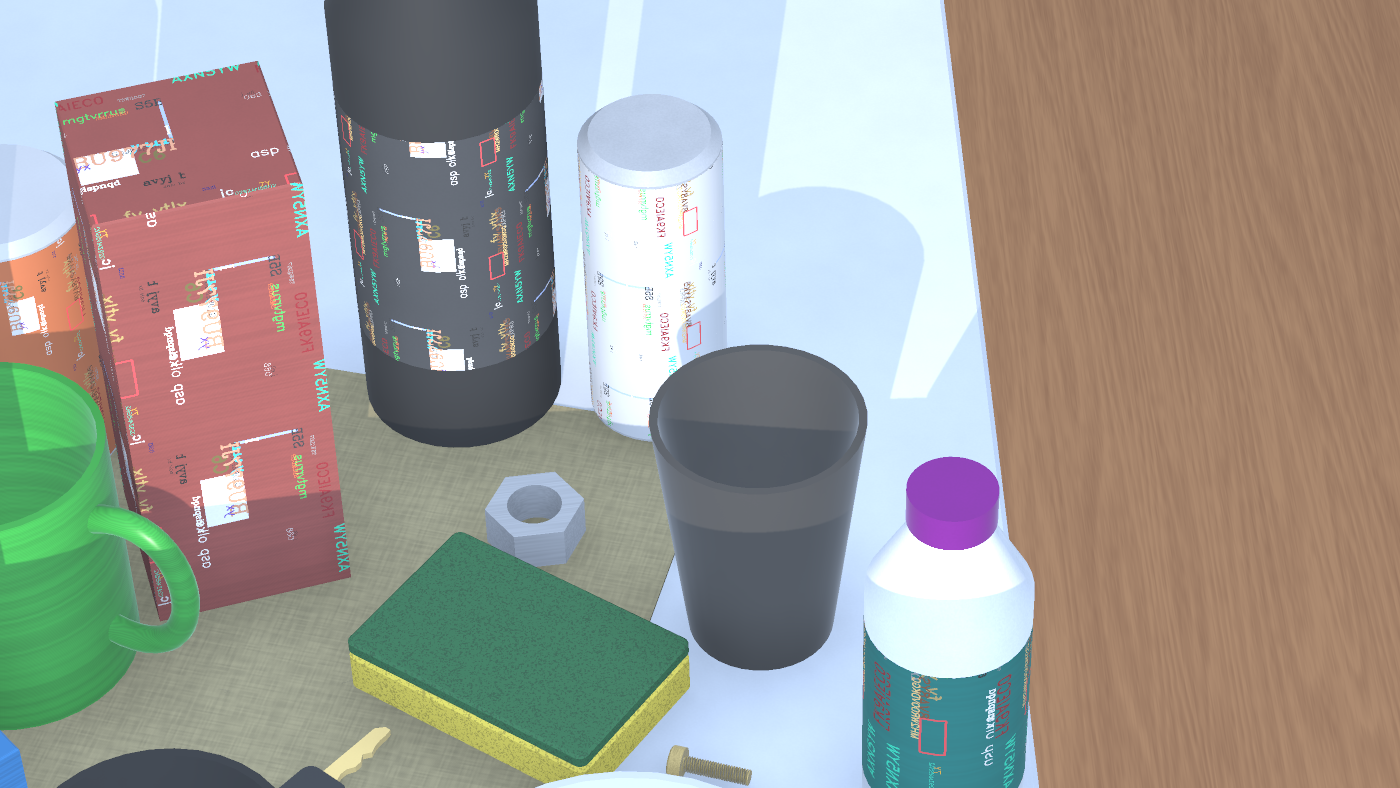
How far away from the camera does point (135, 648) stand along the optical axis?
130.7cm

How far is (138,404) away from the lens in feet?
4.182

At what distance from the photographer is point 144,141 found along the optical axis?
1.250 metres

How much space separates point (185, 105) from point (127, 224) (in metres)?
0.062

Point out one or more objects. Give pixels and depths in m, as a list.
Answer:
- sponge (519, 662): 1.294 m
- nut (535, 503): 1.378 m

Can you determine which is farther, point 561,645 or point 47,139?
point 47,139

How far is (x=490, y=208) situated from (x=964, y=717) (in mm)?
268

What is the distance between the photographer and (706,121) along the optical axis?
1340 mm

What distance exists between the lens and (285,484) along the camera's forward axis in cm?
132.0

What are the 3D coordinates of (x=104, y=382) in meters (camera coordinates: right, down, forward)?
(-0.220, -0.004, 1.358)

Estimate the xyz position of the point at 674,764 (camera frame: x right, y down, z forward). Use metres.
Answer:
(-0.009, 0.129, 1.280)

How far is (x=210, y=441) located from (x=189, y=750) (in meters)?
0.139

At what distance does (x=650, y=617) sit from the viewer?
1.343m

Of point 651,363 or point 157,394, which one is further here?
point 651,363

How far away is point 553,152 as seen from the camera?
1.544 meters

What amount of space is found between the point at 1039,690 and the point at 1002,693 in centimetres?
118.8

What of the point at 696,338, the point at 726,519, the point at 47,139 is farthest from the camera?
the point at 47,139

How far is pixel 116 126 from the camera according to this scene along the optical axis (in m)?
1.256
